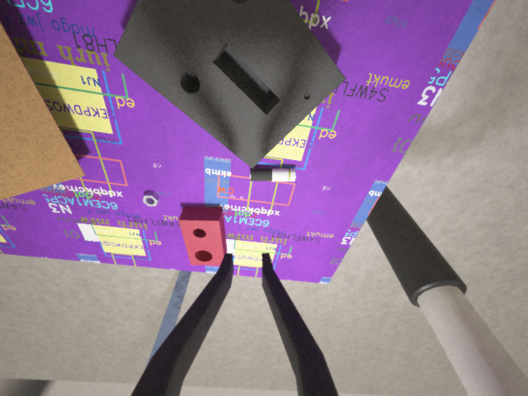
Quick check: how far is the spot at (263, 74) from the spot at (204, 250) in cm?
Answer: ~22.7 cm.
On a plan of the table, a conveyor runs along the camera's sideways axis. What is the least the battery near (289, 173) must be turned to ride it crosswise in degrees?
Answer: ~90°.
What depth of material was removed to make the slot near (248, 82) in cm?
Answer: ~2.6 cm.
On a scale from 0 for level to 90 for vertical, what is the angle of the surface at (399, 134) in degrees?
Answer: ~0°.
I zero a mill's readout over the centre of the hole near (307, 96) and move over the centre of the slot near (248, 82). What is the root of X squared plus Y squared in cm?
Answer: ~4.7 cm.
